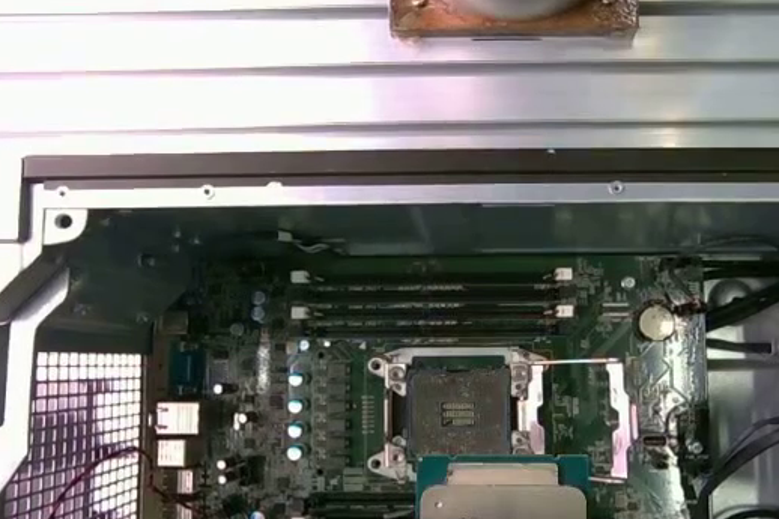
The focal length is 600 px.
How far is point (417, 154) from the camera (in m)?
0.20
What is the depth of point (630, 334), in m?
0.34
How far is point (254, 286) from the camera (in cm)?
34.8
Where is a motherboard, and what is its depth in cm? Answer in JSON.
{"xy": [342, 370], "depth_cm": 33.8}
